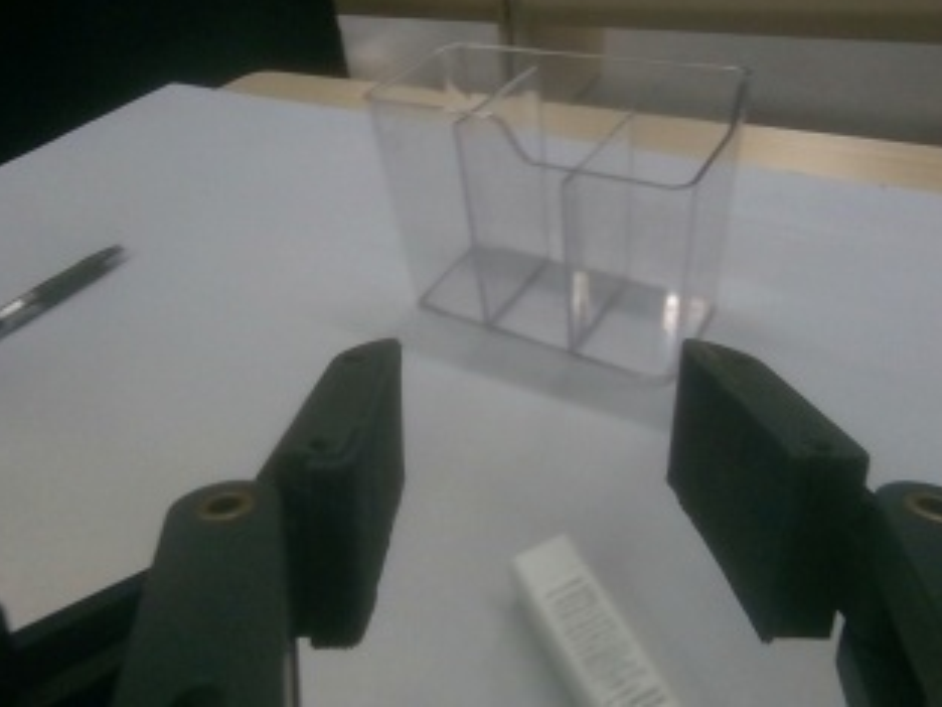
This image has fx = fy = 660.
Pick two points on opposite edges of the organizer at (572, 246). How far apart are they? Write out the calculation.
True span ≈ 11.7 cm
Edges: (536, 338), (561, 55)
Span in pixels = √((561 − 536)² + (338 − 55)²) = 284 px
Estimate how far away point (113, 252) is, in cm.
37.8
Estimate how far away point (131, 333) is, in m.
0.33
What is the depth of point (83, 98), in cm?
104.8
